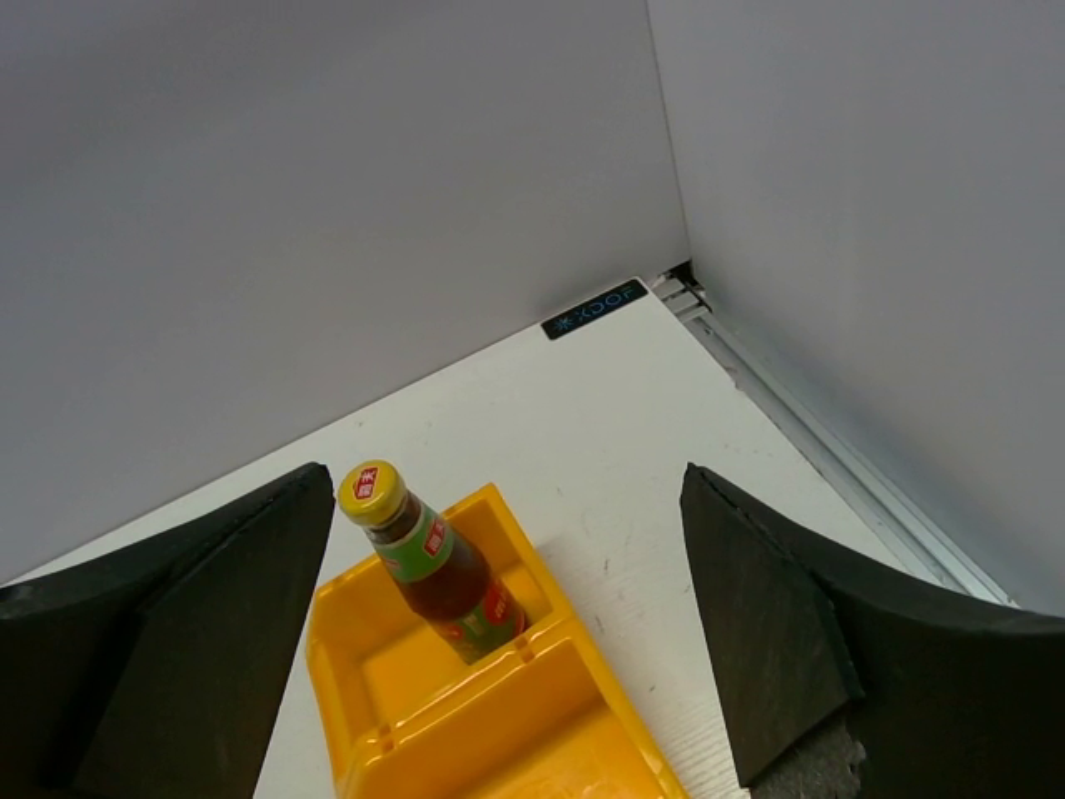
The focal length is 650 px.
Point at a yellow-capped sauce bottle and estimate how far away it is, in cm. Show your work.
Location: (450, 586)
Opposite edges: (394, 582), (460, 534)
Apparent size = √((460 − 394)² + (582 − 534)²) = 82 px
Physical size ≈ 4.4 cm
Depth = focal length × physical size / apparent size = 650 × 4.4 / 82 = 34.9 cm
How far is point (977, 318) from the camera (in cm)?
33.7
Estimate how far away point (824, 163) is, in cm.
40.1
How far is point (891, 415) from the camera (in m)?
0.453
